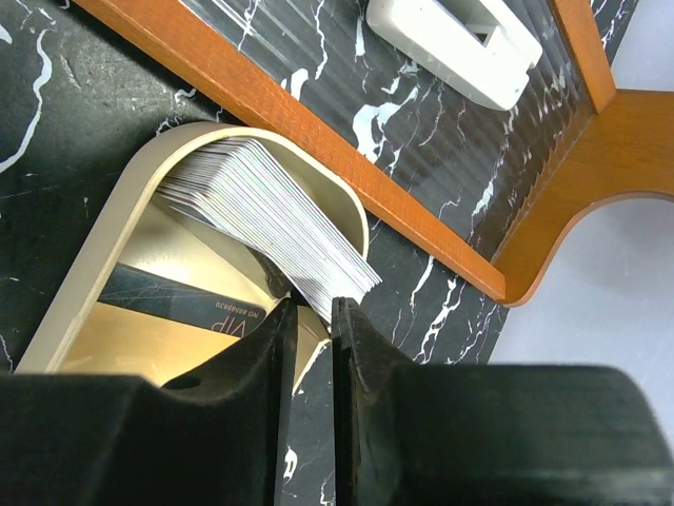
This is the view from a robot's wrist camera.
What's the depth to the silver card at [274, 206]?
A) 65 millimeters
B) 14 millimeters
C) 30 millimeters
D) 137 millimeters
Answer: D
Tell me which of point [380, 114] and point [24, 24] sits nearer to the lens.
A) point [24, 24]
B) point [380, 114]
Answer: A
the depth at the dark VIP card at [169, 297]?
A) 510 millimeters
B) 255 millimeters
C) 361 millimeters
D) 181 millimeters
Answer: D
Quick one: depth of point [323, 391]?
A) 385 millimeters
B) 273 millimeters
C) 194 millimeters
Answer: B
